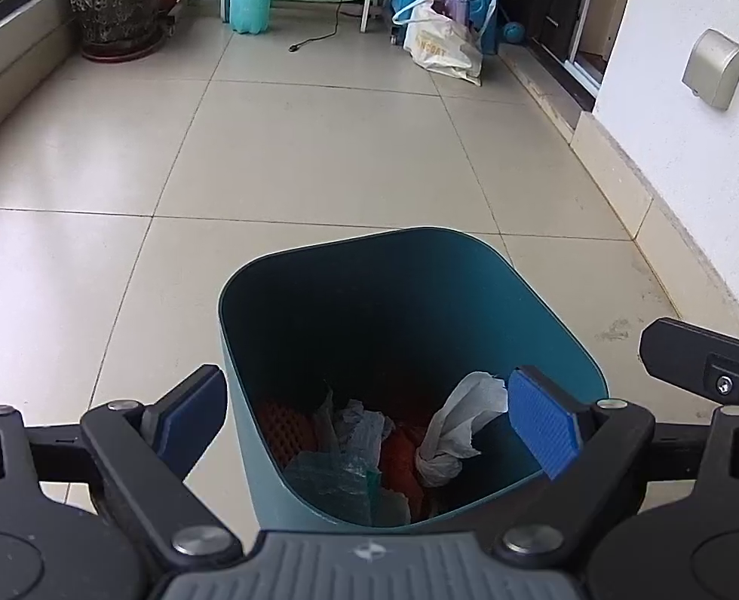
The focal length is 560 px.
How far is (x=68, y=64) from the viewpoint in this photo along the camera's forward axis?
1249 mm

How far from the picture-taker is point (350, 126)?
113.0cm

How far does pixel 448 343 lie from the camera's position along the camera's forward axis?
1.553 ft

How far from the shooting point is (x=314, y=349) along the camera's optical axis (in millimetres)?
466

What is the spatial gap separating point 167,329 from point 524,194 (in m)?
0.68

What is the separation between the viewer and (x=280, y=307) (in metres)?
0.42

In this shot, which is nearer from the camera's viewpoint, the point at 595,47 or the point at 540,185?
the point at 540,185

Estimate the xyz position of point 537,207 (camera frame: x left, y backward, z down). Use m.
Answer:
(-0.306, -0.985, -0.165)

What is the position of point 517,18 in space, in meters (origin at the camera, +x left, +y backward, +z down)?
(-0.474, -1.588, -0.888)

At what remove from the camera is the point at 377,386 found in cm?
50.7

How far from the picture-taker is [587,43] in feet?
5.16

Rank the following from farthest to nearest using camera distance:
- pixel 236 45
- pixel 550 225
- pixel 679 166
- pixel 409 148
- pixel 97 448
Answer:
pixel 236 45 > pixel 409 148 > pixel 550 225 > pixel 679 166 > pixel 97 448

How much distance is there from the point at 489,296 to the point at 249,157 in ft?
2.29

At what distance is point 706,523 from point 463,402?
0.39m

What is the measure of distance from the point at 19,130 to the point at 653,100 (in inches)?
49.83

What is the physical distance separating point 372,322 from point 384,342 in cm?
2.7

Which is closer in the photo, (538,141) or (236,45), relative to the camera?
(538,141)

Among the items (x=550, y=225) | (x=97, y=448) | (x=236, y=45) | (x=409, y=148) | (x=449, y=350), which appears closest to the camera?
(x=97, y=448)

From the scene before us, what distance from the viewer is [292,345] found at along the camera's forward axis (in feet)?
1.48

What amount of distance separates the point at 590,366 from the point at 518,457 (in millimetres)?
117

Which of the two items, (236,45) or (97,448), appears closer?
(97,448)

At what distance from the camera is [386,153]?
106.1 centimetres

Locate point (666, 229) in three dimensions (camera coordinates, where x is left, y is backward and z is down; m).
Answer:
(-0.495, -0.842, -0.108)
